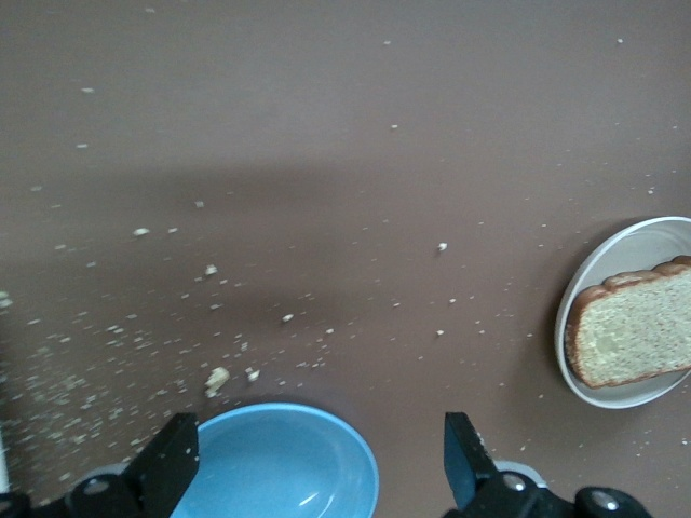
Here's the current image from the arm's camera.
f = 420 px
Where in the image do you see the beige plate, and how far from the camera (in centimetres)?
(605, 270), 39.1 centimeters

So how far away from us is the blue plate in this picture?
36.5 centimeters

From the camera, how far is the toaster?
not in the image

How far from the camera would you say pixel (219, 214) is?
30.2 centimeters

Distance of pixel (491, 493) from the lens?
9.9 centimeters

